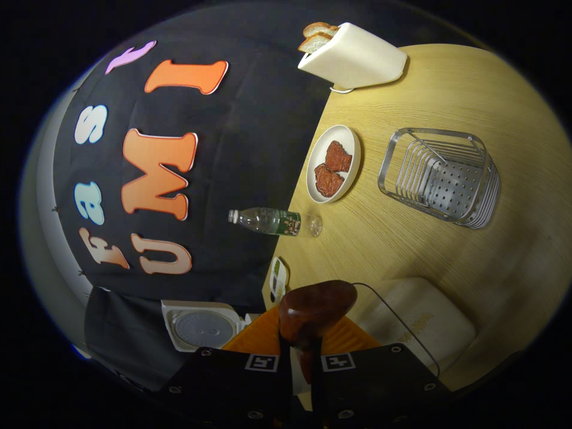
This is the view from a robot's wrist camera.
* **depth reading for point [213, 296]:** 91.8 cm
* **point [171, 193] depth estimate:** 62.4 cm
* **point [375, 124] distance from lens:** 30.6 cm
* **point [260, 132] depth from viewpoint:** 59.5 cm
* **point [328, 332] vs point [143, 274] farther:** point [143, 274]
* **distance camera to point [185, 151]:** 56.3 cm
